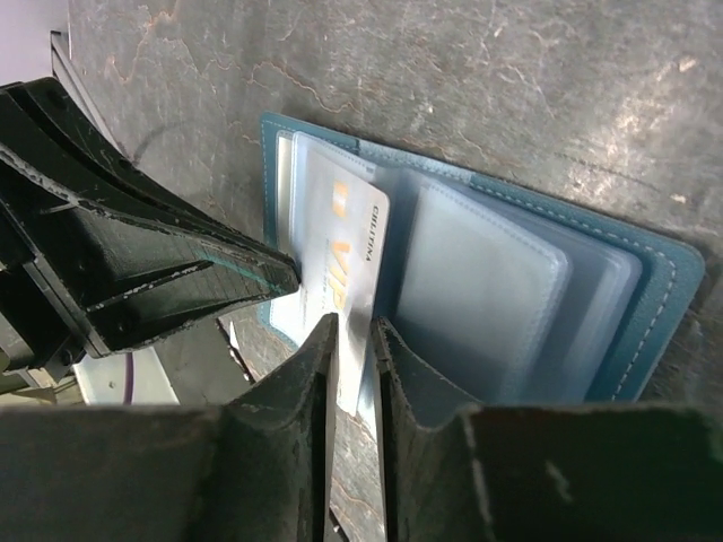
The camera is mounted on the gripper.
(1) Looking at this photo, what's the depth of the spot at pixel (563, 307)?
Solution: Around 9.9 cm
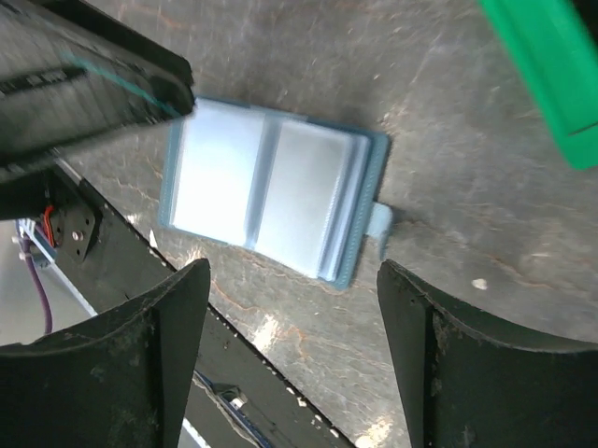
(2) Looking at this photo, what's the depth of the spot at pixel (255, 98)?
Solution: Around 26.5 cm
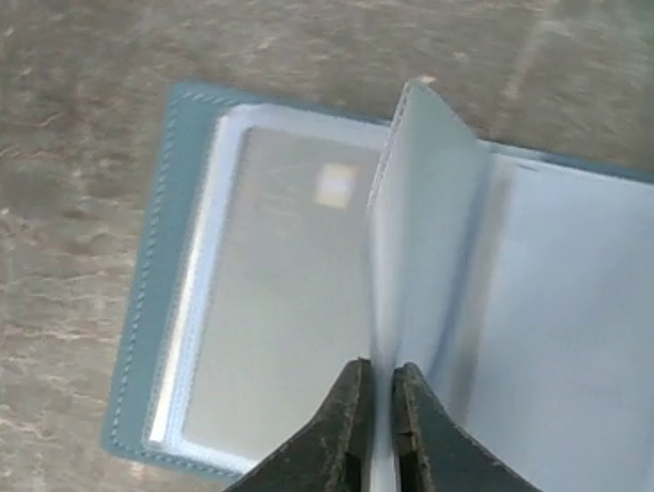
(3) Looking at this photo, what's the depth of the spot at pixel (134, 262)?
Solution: Around 19.9 cm
